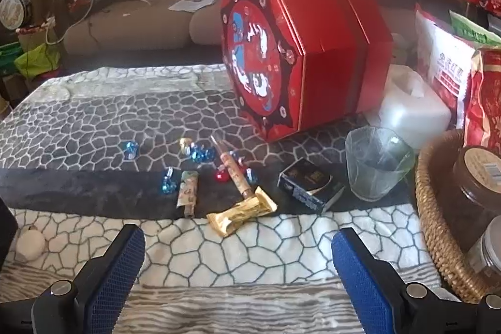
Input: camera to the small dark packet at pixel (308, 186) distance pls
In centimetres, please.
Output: 36.4 centimetres
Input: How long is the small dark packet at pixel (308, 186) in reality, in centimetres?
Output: 8.0 centimetres
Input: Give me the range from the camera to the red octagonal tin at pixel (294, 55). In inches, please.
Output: 12.6 inches
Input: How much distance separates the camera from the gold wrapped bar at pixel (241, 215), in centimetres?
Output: 35.1 centimetres
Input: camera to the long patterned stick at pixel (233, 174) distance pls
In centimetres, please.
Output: 40.1 centimetres
